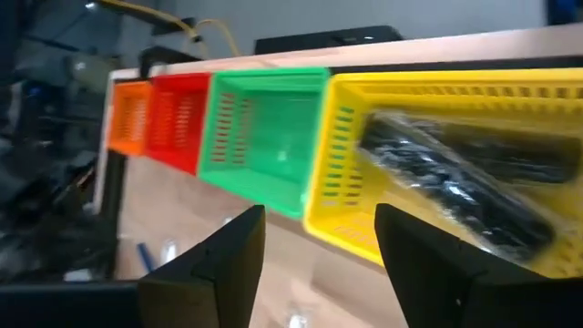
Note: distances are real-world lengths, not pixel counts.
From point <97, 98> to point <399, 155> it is 3.89 metres.
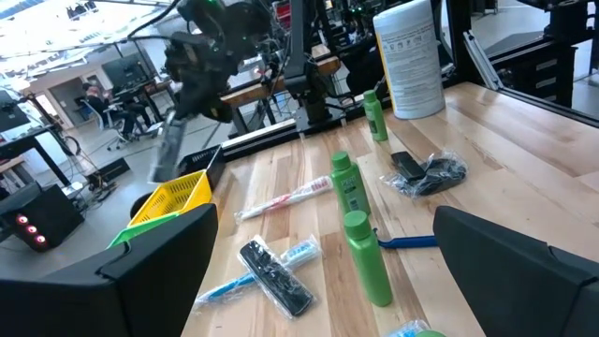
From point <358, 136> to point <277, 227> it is 0.30 metres.
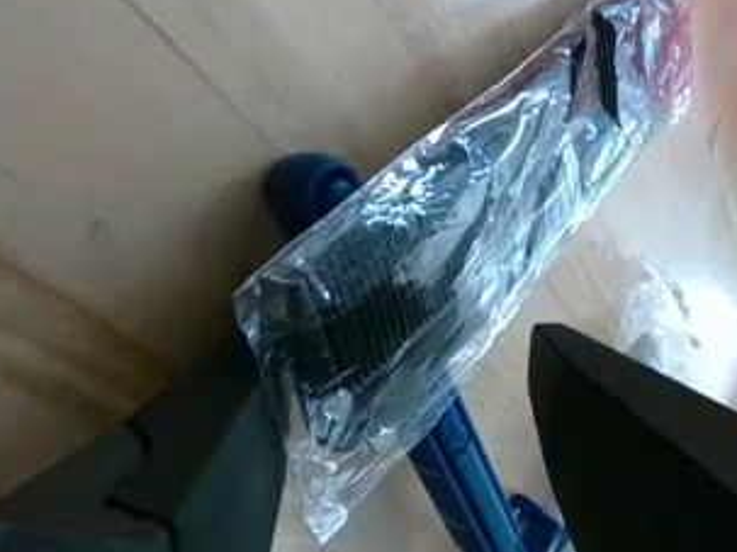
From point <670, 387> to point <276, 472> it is 0.04 metres.
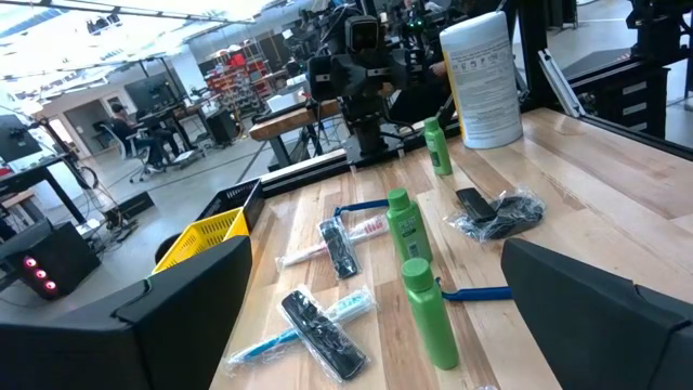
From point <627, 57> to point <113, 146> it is 5.74 metres.
